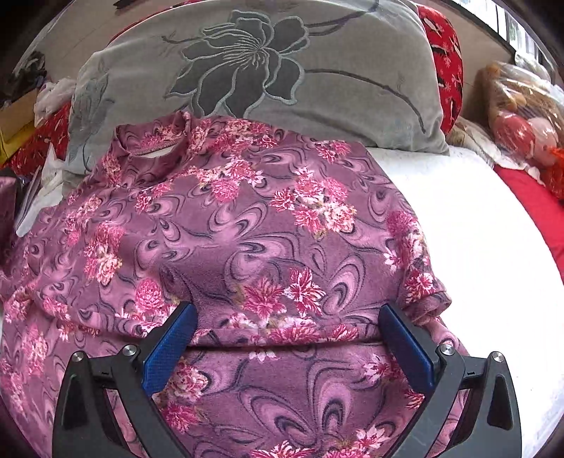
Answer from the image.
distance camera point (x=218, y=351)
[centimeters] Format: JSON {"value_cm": 9.4}
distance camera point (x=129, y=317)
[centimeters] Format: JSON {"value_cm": 9.7}
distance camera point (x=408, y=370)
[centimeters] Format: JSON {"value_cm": 6.9}
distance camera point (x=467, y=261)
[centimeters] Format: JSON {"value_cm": 13.0}
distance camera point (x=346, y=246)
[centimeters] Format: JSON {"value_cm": 12.9}
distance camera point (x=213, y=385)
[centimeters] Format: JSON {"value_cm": 8.0}
